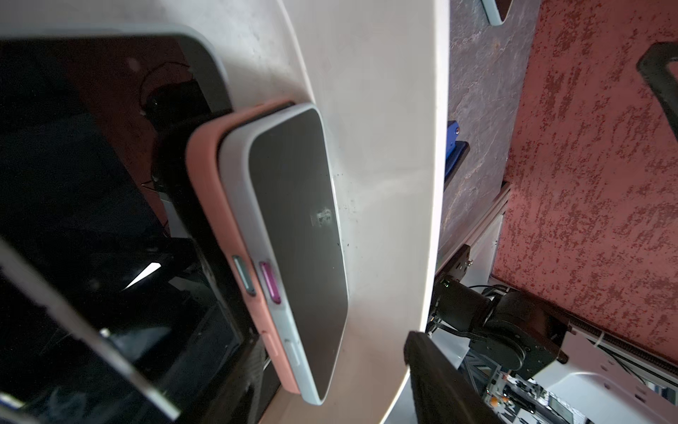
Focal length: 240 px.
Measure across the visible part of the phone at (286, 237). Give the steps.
True span ~ 14.5 cm
Edges: (264, 117), (318, 404)
Span in the image = sqrt((318 - 264)**2 + (404 - 117)**2) = 292 px
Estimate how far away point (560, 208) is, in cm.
48.2
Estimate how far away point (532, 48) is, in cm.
41.1
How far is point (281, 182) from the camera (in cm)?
9.5
